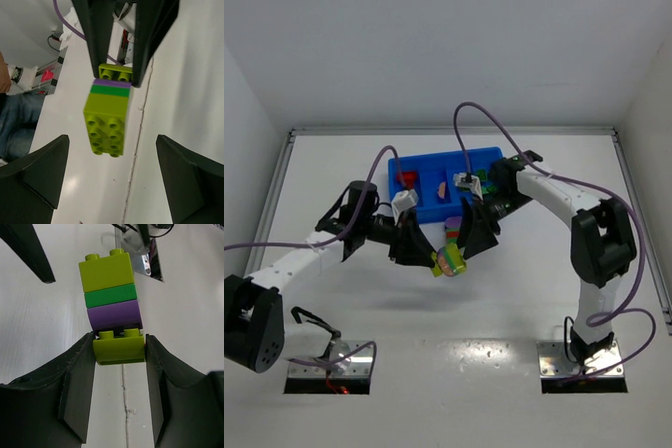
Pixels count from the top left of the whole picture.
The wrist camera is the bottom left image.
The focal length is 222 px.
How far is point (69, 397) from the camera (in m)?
0.08
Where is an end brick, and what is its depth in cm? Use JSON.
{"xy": [119, 351], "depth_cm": 13.6}
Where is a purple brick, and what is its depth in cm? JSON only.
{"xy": [114, 316], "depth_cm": 13.6}
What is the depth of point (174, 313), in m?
0.50
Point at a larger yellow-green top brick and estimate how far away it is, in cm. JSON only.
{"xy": [106, 272], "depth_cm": 13.3}
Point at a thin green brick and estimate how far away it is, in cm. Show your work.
Position in the image: (110, 296)
Endpoints: (85, 301), (135, 291)
Size in the image = √((135 - 85)² + (301 - 291)²) = 51 px
Actual size ≈ 3.1 cm
Depth = focal length · actual size / size in the image = 222 · 3.1 / 51 = 13.5 cm
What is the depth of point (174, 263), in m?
0.60
